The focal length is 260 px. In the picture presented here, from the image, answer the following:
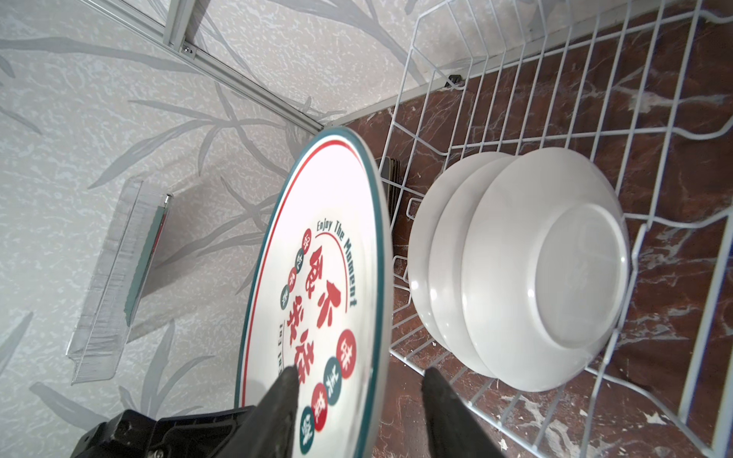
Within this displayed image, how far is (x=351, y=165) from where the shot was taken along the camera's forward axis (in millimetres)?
151

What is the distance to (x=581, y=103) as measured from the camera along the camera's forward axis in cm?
31.9

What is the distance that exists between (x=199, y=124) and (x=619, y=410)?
33.64 inches

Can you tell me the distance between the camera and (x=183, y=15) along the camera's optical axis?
47.0 centimetres

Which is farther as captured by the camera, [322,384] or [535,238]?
[535,238]

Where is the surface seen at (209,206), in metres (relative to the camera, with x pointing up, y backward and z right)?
(0.059, -0.668, -0.381)

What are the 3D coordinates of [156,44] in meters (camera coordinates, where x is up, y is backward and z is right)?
(0.388, -0.571, -0.445)

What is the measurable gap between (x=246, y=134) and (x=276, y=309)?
62.4cm

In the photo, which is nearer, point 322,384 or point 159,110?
point 322,384

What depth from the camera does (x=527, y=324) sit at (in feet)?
0.612

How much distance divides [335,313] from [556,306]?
17.1cm

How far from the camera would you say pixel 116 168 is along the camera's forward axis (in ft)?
1.797

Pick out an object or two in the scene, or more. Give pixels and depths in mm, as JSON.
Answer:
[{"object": "plate", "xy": [317, 285], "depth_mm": 174}]

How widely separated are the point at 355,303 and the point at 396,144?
1.544ft

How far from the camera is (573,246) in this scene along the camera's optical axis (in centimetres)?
19.9

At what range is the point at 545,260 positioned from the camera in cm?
18.8

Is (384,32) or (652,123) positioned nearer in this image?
(652,123)

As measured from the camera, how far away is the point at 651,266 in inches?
9.79
